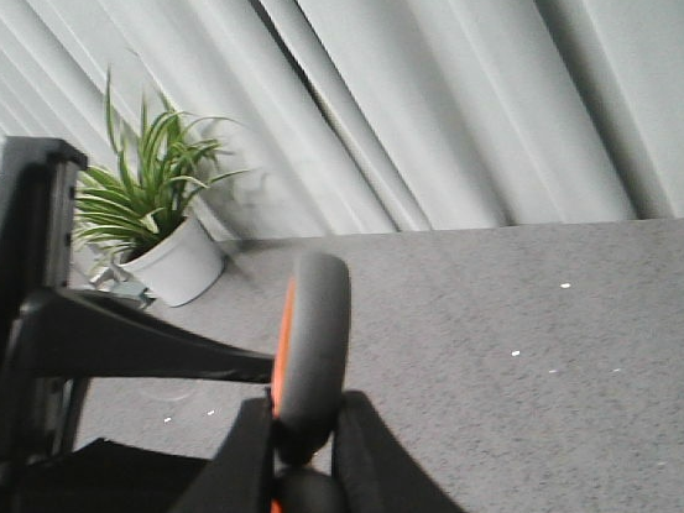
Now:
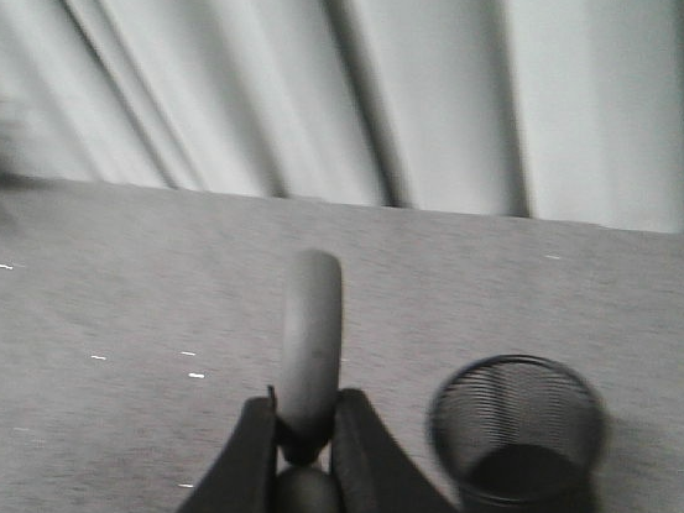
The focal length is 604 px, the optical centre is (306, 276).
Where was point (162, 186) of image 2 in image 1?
[390, 230]
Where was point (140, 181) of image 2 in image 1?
[369, 229]
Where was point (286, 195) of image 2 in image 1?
[517, 225]
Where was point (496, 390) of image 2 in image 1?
out of view
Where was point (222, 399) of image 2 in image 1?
[481, 417]
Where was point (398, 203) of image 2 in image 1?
[652, 216]
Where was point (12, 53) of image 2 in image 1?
[259, 130]
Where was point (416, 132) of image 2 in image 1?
[673, 134]
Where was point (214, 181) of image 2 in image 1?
[443, 219]
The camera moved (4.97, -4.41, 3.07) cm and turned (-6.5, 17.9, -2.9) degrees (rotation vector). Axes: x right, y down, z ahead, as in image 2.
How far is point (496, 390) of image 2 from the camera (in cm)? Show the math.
In image 1: out of view, so can't triangulate
Estimated depth ≈ 35.9 cm
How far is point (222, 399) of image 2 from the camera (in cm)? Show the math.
In image 1: (481, 417)
Lens distortion: small
With the camera's turn undone = (481, 417) rotated by (6.5, -17.9, 2.9) degrees = (281, 345)
Parallax in x = 281 - 222 = 59 px
Pixels from centre = 281 - 306 = -25 px
Depth = (focal length × move right - pixels from centre × move ahead) / parallax = (604 × 4.97 - (-25) × 3.07) / 59 = (3001.88 - (-76.75)) / 59 = 3078.63 / 59 = 52.2 cm
